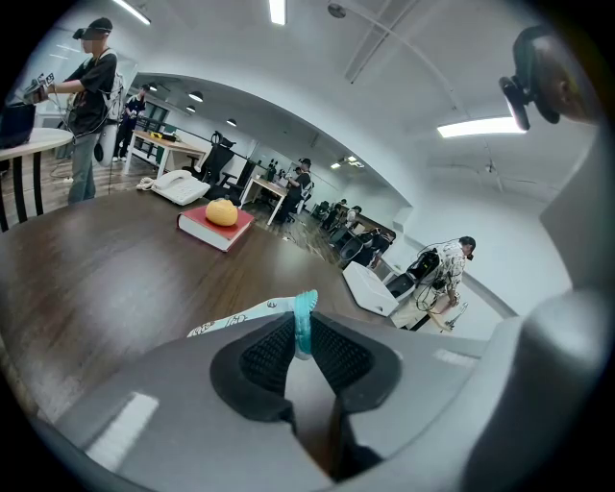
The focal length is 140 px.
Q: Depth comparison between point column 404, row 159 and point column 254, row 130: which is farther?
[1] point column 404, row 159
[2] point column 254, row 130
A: [2]
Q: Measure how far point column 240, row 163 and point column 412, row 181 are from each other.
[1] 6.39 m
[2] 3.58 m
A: [2]
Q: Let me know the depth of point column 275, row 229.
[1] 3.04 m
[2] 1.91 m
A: [1]
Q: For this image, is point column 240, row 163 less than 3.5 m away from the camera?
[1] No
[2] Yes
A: [2]
